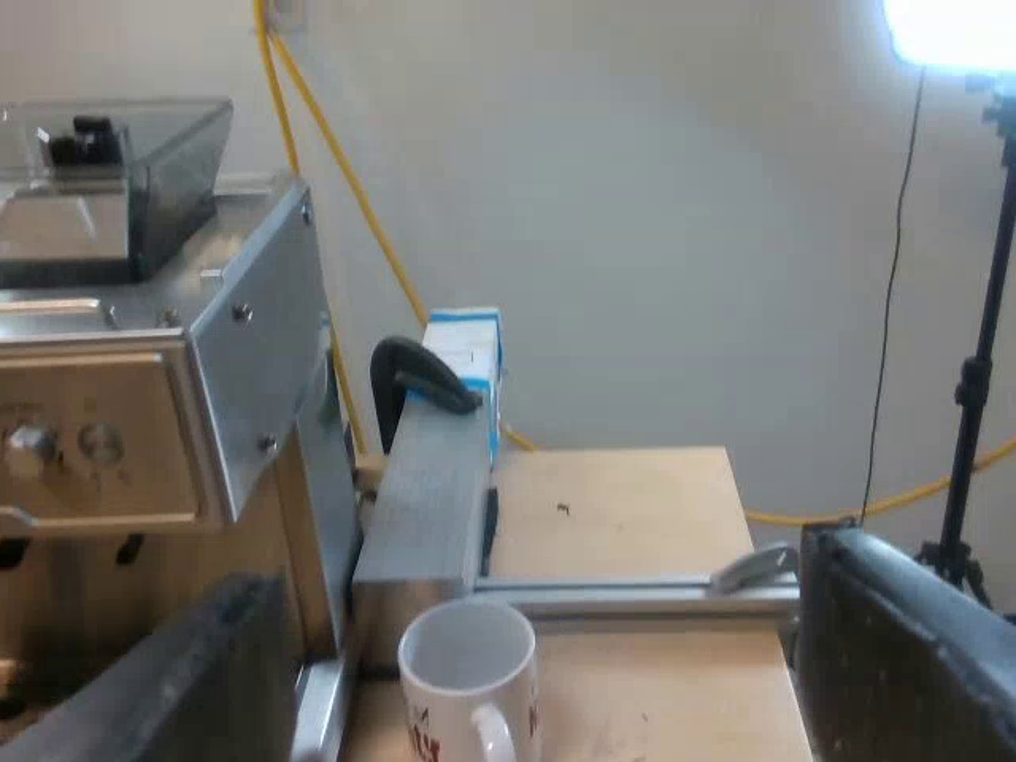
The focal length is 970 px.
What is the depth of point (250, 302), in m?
0.492
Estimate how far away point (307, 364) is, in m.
0.594
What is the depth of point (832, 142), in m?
1.174
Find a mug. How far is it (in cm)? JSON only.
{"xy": [469, 675], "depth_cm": 61.3}
